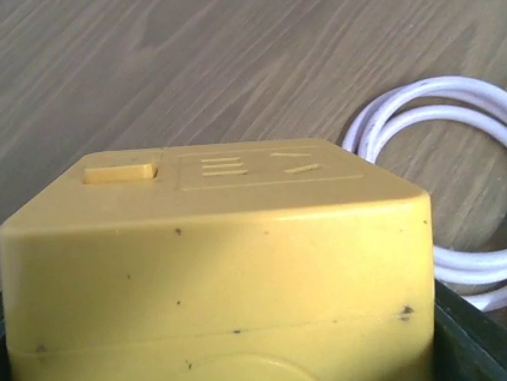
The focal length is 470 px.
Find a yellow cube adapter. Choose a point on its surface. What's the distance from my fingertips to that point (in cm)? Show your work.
Where the fingertips would meet: at (233, 291), depth ≈ 9.5 cm
Yellow cube adapter: at (233, 273), depth ≈ 5.9 cm
Forward = object depth − fingertip depth = 5.9 − 9.5 = -3.6 cm
Right of the fingertips ≈ 0.0 cm
Down from the fingertips ≈ -1.5 cm
Straight-line distance = √(forward² + right² + down²) = √((-3.6)² + 0.0² + (-1.5)²) = 3.9 cm
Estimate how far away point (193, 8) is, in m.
0.28
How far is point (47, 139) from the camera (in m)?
0.26
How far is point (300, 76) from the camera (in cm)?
25.6
